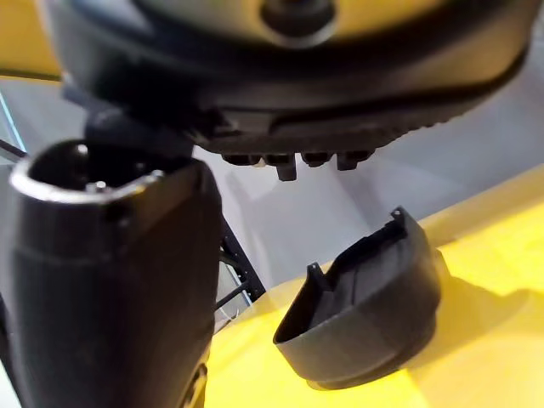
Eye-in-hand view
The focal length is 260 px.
Question: how far away is point (194,231) from the camera in this shot
Report lengths in cm. Just the number.
Answer: 6.2

Question: Let me know the depth of point (198,282). Report lengths in cm. Just the number.
Answer: 6.6

Question: What distance is point (359,348) from the camera at (cm)? Just the number.
Answer: 15.4

Question: In this picture, how far from the camera is point (435,253) (cm)? Just the number.
Answer: 28.1

Question: Find the real distance, not the image one, between point (525,291) and point (318,341). Report lengths in cm. Just the number.
Answer: 12.7

